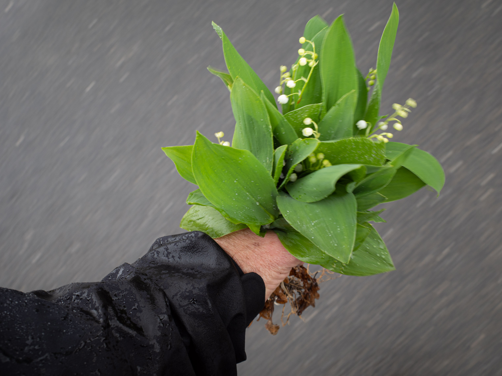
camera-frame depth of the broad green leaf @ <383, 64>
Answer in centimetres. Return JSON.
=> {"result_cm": 37.4}
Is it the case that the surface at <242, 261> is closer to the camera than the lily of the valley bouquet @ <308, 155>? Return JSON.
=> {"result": false}
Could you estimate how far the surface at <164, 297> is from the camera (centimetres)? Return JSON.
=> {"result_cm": 36.6}
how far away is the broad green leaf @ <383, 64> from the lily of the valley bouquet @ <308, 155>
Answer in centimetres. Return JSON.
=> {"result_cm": 10.8}
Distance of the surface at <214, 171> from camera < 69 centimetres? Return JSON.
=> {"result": true}
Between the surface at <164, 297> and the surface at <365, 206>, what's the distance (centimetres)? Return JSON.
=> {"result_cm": 20.2}
